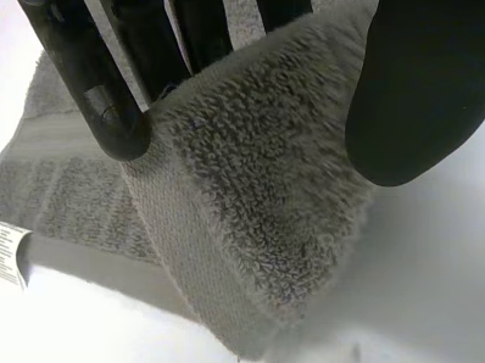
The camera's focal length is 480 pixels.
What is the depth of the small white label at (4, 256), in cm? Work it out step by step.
True size: about 3.7 cm
Opposite edges: (3, 279), (7, 224)
Size in pixels = sqrt((7 - 3)^2 + (279 - 224)^2) = 55 px
Distance = focal length * true size / size in pixels = 480 * 3.7 / 55 = 32.3 cm
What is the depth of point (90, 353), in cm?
24.3
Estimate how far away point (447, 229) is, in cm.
16.5
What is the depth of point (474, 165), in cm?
16.8
